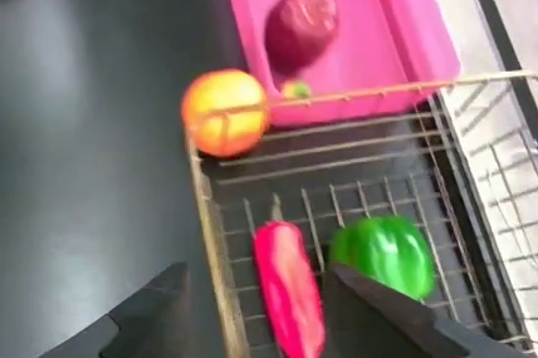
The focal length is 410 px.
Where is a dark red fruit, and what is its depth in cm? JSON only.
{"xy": [299, 21], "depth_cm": 35.4}
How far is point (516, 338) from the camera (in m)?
0.36
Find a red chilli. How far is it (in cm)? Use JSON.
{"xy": [287, 293], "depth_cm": 33.4}
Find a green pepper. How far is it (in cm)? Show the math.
Pixel: (385, 253)
Edge pixels: (343, 227), (435, 270)
Size in the image = √((435 − 343)² + (270 − 227)²) = 102 px
Actual size ≈ 7.6 cm
Distance = focal length × actual size ÷ size in the image = 410 × 7.6 ÷ 102 = 30.5 cm
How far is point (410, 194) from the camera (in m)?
0.41
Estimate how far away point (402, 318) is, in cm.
7.3
